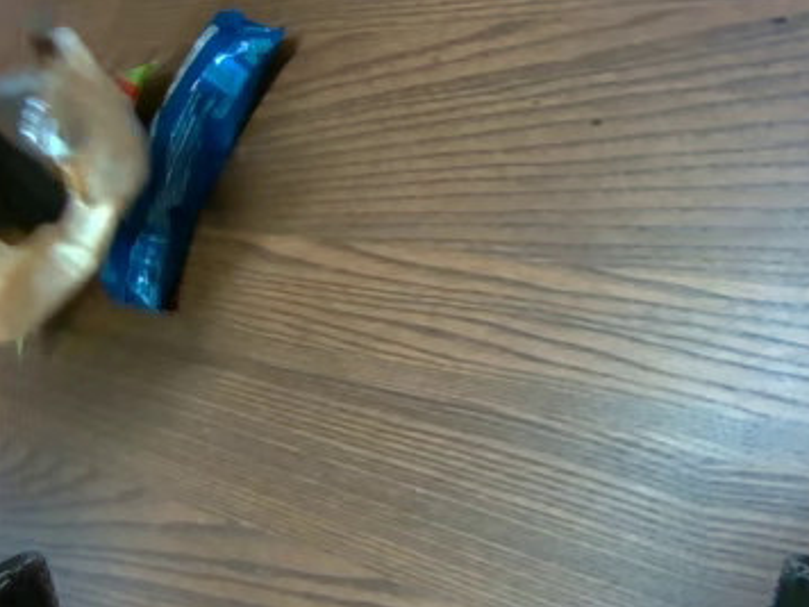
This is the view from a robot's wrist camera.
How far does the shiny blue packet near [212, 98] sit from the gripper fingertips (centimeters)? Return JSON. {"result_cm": 39.0}
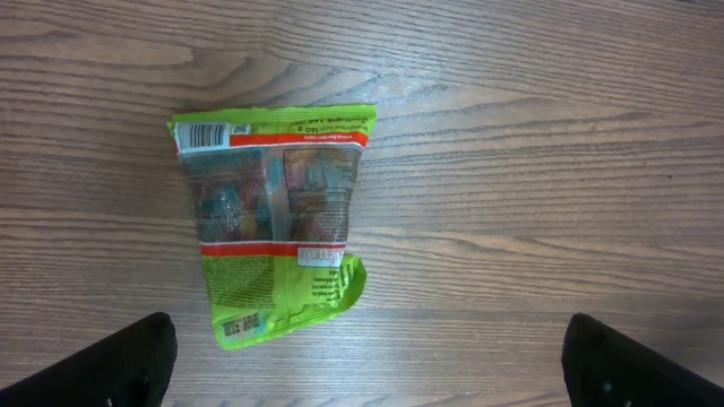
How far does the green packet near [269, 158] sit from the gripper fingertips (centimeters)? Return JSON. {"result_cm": 17.2}
